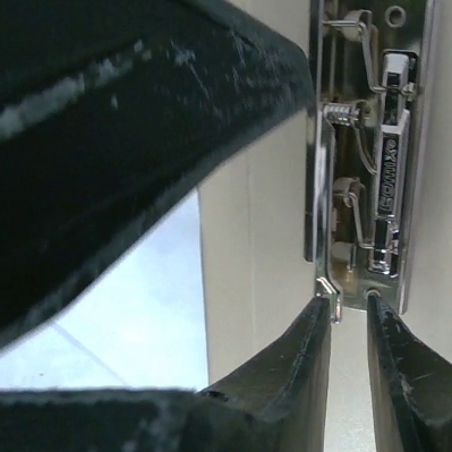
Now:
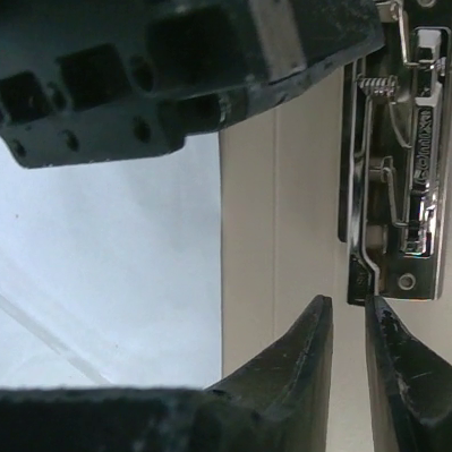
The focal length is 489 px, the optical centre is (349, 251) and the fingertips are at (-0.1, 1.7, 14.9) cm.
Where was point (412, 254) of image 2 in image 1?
[378, 272]
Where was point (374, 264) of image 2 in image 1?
[337, 283]
